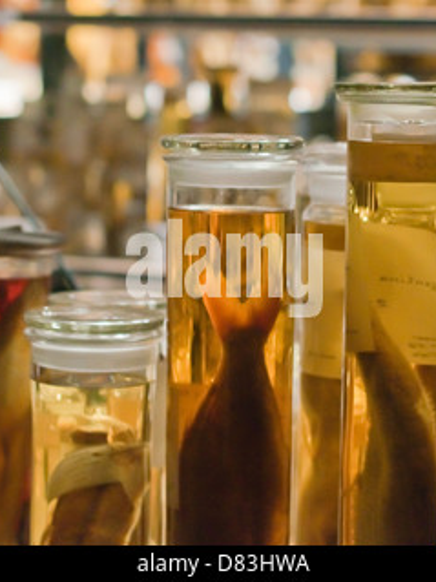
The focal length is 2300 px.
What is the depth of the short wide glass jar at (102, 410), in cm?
164.7
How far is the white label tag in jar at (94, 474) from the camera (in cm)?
164.1
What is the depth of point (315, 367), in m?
1.756
